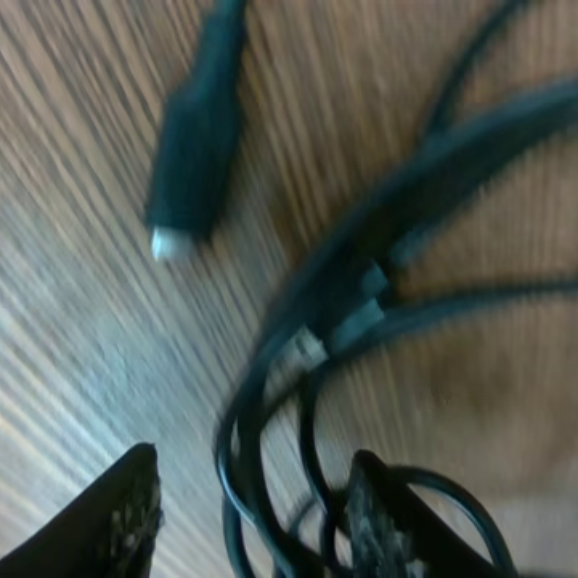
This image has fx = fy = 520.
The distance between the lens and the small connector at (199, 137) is 0.081 meters.
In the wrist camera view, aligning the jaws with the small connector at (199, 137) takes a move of 0.008 meters left and 0.058 meters up.
